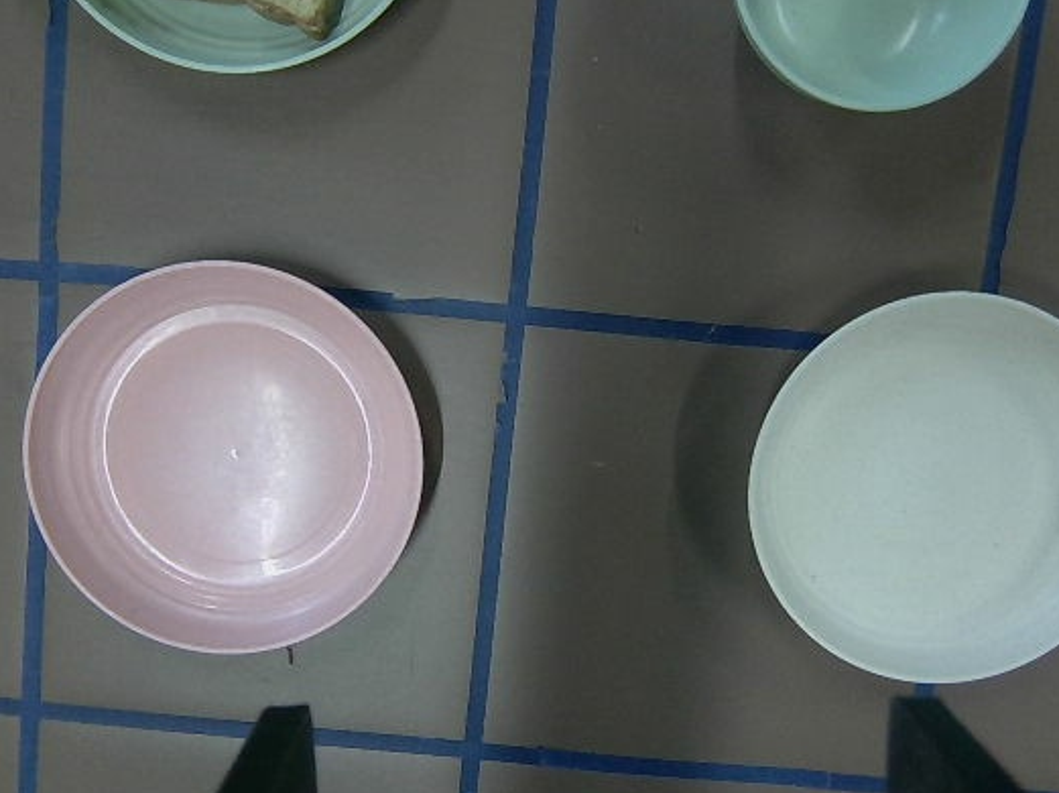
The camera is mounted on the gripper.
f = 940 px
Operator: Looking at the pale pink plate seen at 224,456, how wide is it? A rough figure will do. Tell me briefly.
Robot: Looks like 201 millimeters.
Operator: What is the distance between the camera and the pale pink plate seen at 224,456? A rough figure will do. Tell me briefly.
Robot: Somewhere near 501 millimeters.
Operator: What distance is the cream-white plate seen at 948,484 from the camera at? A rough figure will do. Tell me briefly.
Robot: Maybe 495 millimeters.
